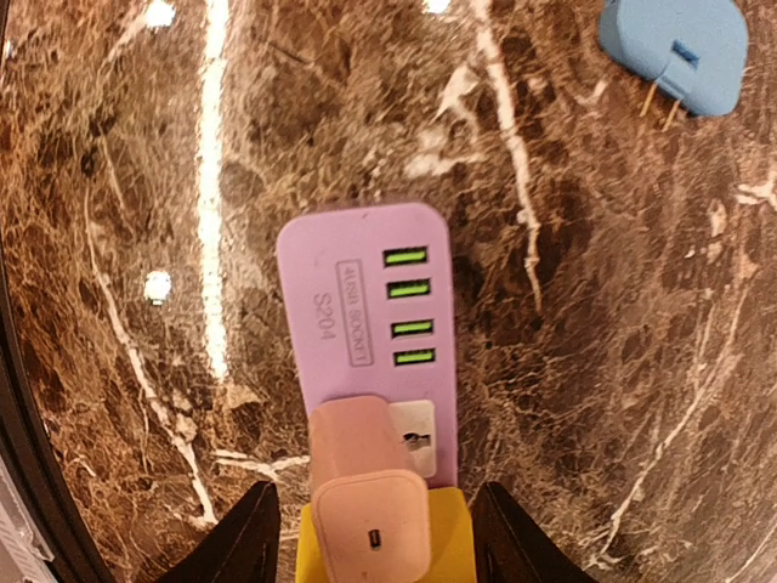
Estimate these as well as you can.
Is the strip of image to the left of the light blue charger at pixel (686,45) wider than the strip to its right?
yes

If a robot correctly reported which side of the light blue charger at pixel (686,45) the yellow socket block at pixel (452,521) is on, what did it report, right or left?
left

